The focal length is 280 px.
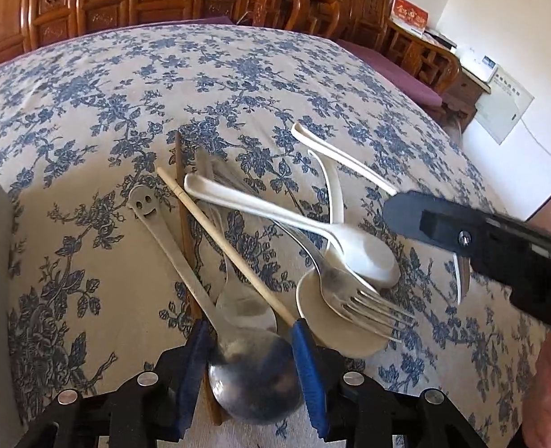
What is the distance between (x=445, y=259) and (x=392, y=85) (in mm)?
421

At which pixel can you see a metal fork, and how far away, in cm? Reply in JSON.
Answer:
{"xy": [346, 285], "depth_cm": 14.4}

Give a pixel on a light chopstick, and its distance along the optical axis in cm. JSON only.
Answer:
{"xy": [225, 244], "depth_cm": 15.5}

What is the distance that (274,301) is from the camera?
5.27 inches

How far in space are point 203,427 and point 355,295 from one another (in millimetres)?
102

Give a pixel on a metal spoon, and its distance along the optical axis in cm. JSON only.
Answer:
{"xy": [257, 379], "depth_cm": 9.7}

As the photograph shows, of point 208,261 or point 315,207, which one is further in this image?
point 315,207

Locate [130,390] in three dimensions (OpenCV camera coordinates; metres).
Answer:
(-0.042, 0.048, 0.061)

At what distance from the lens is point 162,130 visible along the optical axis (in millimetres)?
213

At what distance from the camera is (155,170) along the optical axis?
18.4 cm

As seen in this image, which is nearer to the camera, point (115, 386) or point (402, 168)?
point (115, 386)

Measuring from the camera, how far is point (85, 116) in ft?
0.689

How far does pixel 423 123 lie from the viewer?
1.293 ft

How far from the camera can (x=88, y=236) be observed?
0.141m

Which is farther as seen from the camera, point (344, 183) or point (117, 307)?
point (344, 183)

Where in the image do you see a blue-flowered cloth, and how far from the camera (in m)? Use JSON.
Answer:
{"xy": [234, 65], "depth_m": 0.337}

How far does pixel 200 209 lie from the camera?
0.172m

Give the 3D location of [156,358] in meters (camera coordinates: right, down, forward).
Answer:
(-0.057, 0.064, 0.113)

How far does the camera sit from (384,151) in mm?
280

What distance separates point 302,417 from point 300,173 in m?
0.171

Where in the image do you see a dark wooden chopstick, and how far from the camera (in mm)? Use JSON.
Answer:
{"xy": [183, 222], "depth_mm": 164}

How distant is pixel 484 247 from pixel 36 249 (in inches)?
9.11
